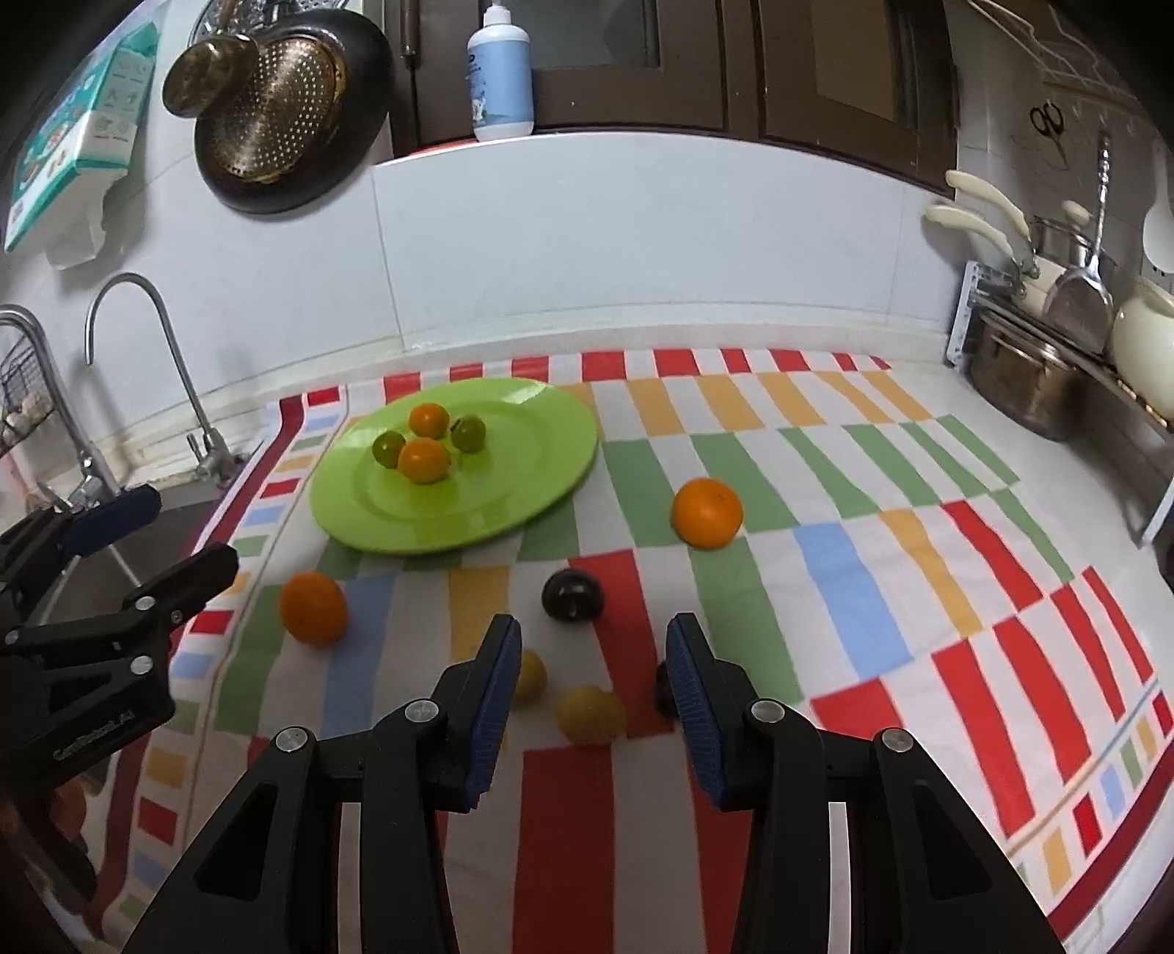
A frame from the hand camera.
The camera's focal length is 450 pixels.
Q: If this image were rotated 180 degrees, on which side of the orange fruit at 706,511 would the tap at 213,461 be, left or right?
A: right
Q: In a mirrored, selfie-style preview of this shot, which way from the tap at 213,461 is the dark fruit at 572,594: left or right?
A: left
